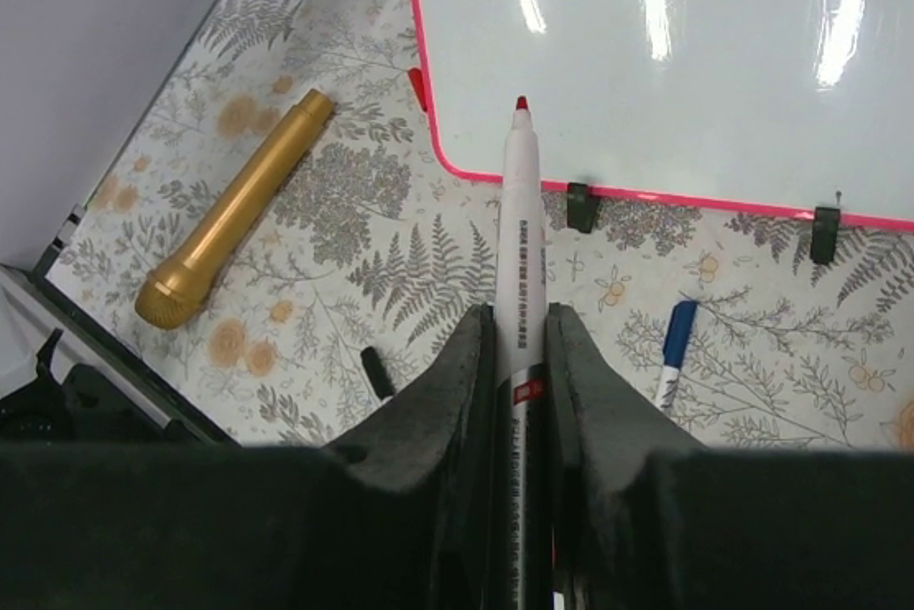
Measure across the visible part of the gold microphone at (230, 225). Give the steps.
Actual size ≈ 23.1 cm
Edges: (149, 322), (333, 105)
Size in pixels = √((333 - 149)² + (322 - 105)²) = 285 px
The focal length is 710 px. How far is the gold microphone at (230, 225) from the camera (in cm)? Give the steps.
Depth = focal length × actual size / size in pixels = 710 × 23.1 / 285 = 57.5 cm
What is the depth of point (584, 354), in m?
0.112
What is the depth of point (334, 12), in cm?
66.4
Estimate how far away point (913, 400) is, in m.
0.380
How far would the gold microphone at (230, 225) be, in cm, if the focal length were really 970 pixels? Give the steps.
Depth = focal length × actual size / size in pixels = 970 × 23.1 / 285 = 78.6 cm
